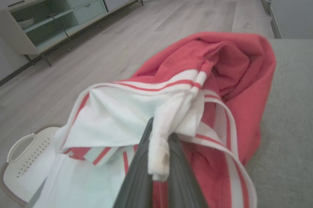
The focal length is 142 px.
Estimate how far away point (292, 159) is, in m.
0.102
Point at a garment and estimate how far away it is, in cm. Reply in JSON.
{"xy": [234, 72], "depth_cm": 10.9}
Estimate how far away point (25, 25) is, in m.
1.124
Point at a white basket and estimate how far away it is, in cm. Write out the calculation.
Pixel: (23, 161)
Edges: (11, 198), (45, 126)
Size in pixels = sqrt((45 - 11)^2 + (198 - 126)^2) = 80 px
Real size ≈ 25.3 cm
Distance = focal length * real size / size in pixels = 142 * 25.3 / 80 = 44.9 cm
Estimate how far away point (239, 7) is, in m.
1.479
